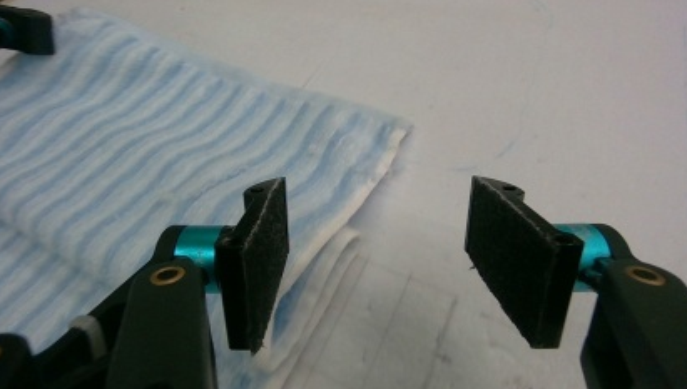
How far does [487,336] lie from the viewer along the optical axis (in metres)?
0.133

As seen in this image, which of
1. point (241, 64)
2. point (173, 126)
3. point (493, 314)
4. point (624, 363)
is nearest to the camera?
point (624, 363)

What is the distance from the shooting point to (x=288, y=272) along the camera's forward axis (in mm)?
154

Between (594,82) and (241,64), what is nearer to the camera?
(594,82)

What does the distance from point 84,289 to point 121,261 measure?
2.3cm

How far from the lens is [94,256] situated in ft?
0.573

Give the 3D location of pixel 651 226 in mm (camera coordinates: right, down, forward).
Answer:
(125, 13, 148)

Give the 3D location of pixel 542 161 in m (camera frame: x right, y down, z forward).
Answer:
(0.096, -0.016, 0.175)

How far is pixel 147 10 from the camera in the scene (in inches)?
14.07

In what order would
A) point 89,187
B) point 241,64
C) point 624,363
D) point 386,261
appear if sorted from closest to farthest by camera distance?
point 624,363 < point 386,261 < point 89,187 < point 241,64

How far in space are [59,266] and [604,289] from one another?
225mm

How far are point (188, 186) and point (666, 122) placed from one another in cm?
24.2

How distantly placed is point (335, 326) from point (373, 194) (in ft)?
0.215

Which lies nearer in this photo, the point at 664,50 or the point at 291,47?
the point at 664,50

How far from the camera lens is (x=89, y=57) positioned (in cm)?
24.3

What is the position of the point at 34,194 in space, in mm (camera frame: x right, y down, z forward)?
(-172, 0, 199)

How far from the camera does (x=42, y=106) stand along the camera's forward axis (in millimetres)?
233

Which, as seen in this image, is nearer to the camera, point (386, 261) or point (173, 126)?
point (386, 261)

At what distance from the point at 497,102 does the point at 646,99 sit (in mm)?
72

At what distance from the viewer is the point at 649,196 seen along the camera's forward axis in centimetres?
15.5

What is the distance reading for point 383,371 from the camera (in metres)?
0.132

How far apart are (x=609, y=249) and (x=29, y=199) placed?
0.260 meters

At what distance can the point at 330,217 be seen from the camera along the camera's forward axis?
0.170m
